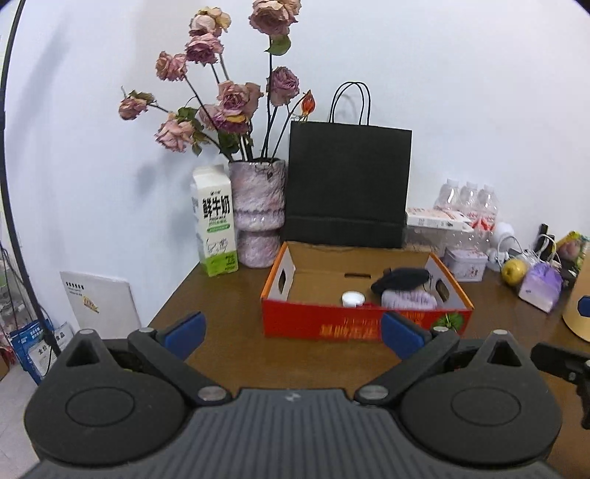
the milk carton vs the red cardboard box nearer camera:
red cardboard box
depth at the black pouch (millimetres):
424
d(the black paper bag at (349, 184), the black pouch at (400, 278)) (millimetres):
225
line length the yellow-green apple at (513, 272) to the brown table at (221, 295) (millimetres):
678
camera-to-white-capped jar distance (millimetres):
487
